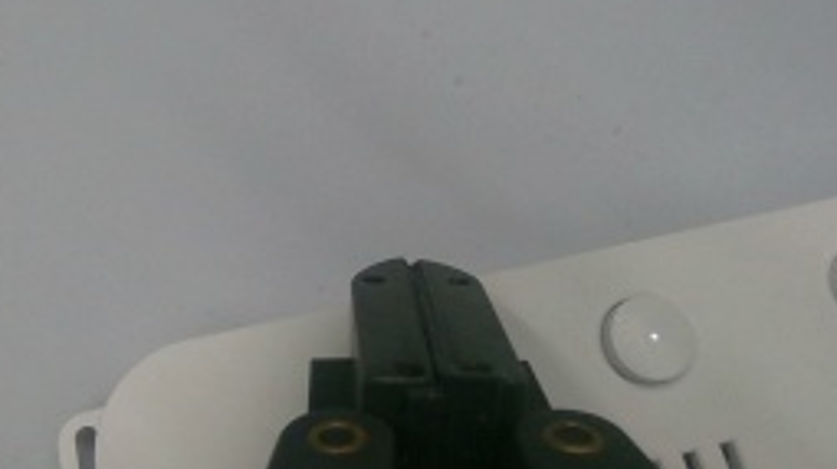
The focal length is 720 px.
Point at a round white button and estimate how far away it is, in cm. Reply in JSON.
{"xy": [648, 336], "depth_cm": 11.4}
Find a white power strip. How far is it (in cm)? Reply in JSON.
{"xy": [802, 365], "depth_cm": 11.4}
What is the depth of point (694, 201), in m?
0.159
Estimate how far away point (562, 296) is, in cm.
11.6
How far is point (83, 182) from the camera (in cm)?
15.3
